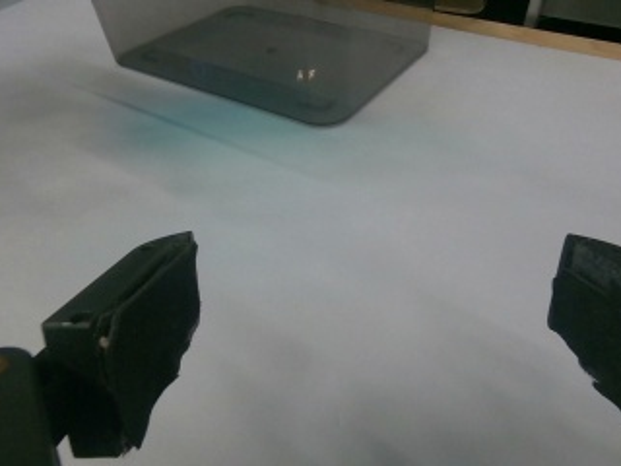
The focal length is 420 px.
[request] Which one is farther, camera-wise: the spot at pixel [51, 175] or the spot at pixel [154, 119]?
[reply] The spot at pixel [154, 119]
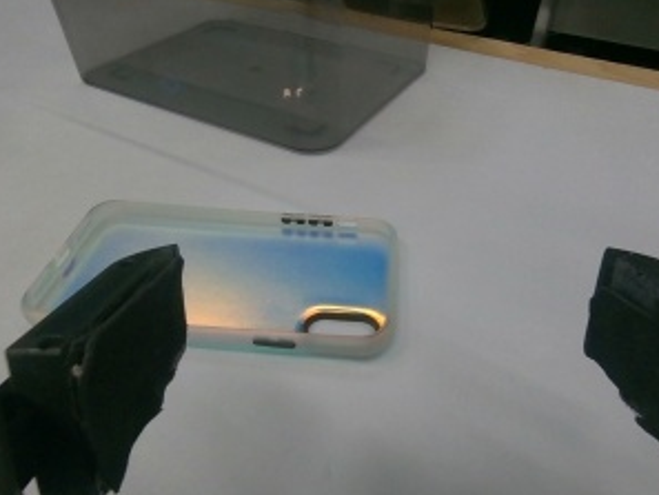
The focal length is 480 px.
[request] Which one is farther, camera-wise: the spot at pixel [475, 316] or the spot at pixel [265, 180]?
[reply] The spot at pixel [265, 180]
